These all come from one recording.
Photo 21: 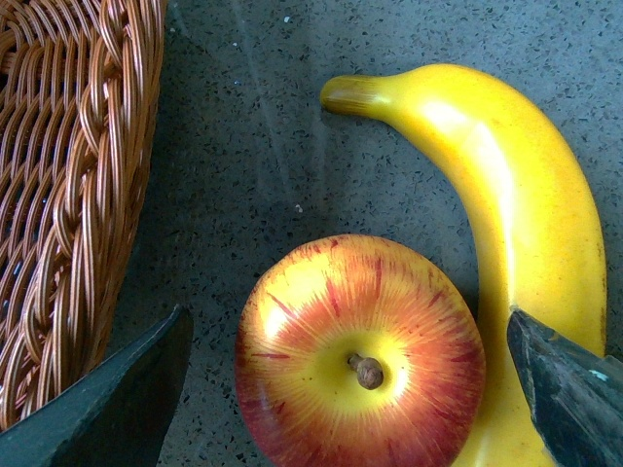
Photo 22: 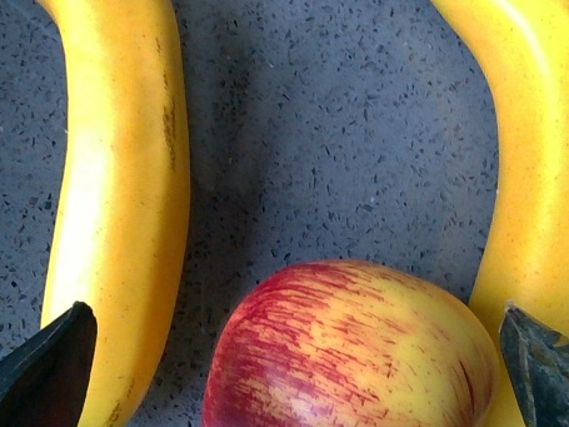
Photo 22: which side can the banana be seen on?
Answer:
Left
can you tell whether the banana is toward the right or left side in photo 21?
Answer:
Right
